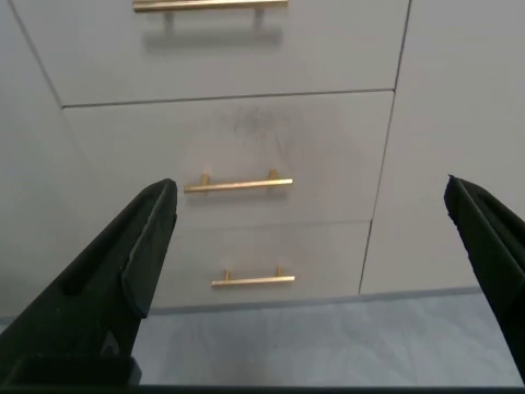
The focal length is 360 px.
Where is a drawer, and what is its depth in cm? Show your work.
Location: (121, 56)
Endpoints: (38, 53), (398, 53)
Apparent size = 398 − 38 = 360 px
Actual size ≈ 37.9 cm
Distance from the camera = focal length × actual size / apparent size = 360 × 37.9 / 360 = 37.9 cm
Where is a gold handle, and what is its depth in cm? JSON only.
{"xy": [272, 181], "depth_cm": 47.6}
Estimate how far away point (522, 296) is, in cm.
8.4
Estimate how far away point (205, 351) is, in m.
0.745
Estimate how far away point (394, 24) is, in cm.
36.8
